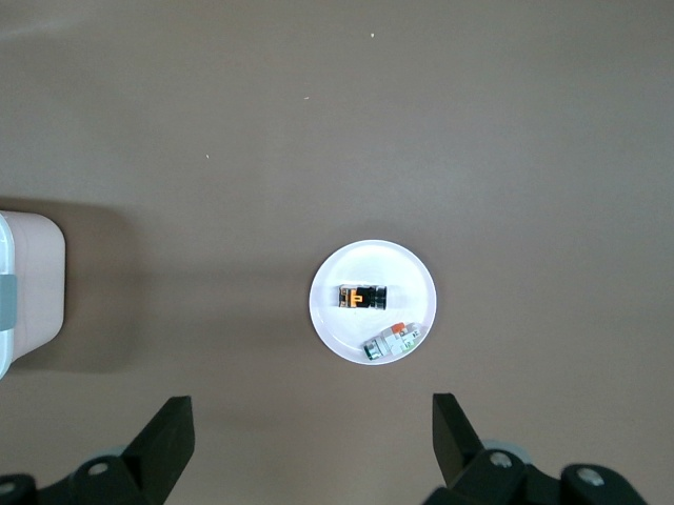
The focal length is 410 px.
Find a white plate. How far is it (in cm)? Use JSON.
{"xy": [365, 262], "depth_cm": 60.0}
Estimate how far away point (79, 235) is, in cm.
60.9
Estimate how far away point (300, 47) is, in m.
0.583
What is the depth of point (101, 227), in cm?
60.8
